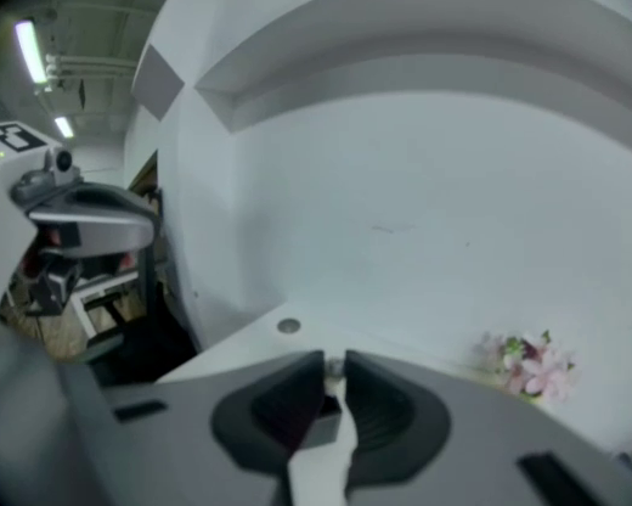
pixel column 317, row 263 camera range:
20 in.
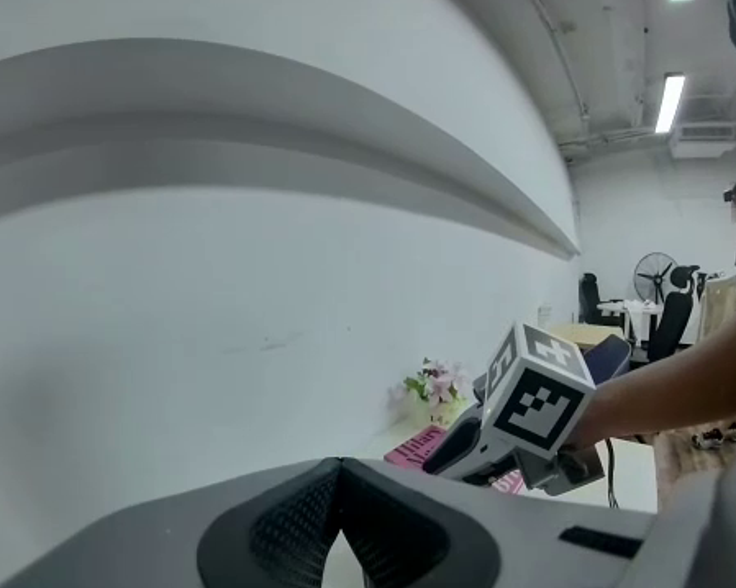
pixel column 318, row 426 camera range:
18 in.
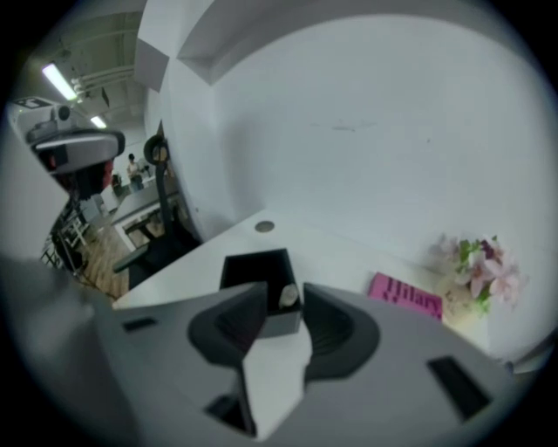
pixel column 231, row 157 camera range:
21 in.
